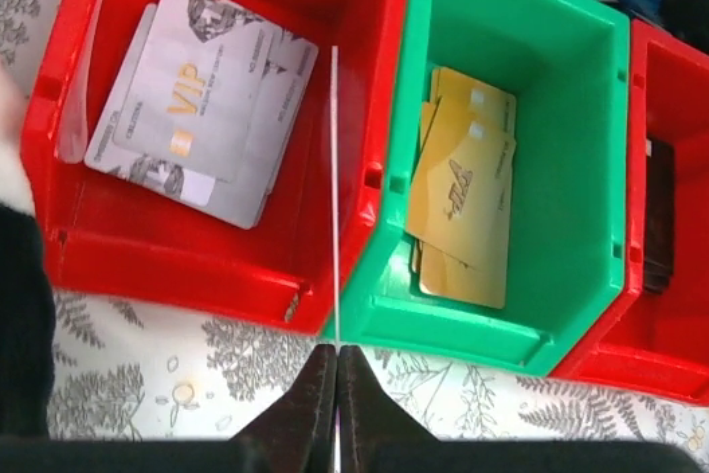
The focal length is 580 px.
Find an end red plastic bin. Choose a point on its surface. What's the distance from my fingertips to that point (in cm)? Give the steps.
Where the fingertips would meet: at (340, 350), depth ≈ 14.9 cm
End red plastic bin: at (138, 247), depth ≈ 20.7 cm
Ahead = object depth - fingertip depth = 20.7 - 14.9 = 5.8 cm
Right of the fingertips ≈ -7.3 cm
Down from the fingertips ≈ -2.9 cm
Distance = √(ahead² + right² + down²) = √(5.8² + (-7.3)² + (-2.9)²) = 9.8 cm
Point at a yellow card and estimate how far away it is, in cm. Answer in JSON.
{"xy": [466, 153], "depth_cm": 32.2}
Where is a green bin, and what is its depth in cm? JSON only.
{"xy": [502, 26], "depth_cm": 29.1}
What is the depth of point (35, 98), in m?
0.182
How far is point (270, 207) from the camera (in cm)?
28.1
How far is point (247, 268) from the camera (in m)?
0.225
